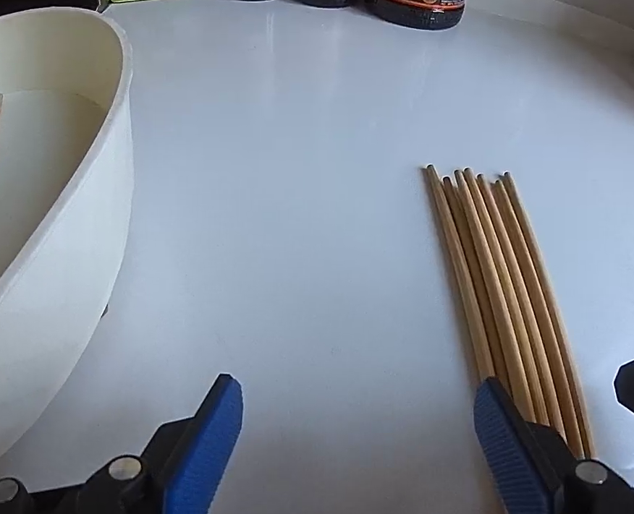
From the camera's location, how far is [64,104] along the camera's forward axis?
0.234 metres

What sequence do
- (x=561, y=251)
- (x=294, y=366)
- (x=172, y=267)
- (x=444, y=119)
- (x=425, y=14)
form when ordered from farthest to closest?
1. (x=425, y=14)
2. (x=444, y=119)
3. (x=561, y=251)
4. (x=172, y=267)
5. (x=294, y=366)

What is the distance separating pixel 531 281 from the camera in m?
0.202

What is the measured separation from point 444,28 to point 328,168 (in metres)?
0.251

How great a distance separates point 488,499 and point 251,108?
0.256 metres

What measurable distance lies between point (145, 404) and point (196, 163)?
0.455 ft

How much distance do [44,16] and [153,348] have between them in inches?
8.45

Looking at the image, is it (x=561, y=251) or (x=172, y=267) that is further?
(x=561, y=251)

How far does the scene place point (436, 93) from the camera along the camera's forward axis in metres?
0.305

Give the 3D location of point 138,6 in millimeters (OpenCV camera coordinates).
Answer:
(-195, -266, 391)

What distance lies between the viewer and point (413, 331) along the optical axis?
0.188m

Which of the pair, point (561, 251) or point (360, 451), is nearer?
point (360, 451)

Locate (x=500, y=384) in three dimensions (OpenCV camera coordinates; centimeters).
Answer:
(4.8, 3.4, 10.7)

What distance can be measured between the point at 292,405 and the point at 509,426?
9.4cm

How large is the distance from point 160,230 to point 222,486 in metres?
0.126

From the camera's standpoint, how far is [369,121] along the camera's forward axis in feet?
0.906

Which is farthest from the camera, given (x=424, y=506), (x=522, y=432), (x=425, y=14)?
(x=425, y=14)

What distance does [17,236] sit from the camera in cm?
17.5

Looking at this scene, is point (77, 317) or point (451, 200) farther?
point (451, 200)

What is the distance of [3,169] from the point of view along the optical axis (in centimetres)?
20.1

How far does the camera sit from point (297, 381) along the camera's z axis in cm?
17.2

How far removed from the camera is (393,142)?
0.869 ft

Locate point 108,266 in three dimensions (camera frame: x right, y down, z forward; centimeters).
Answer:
(-8.3, 0.3, 16.2)
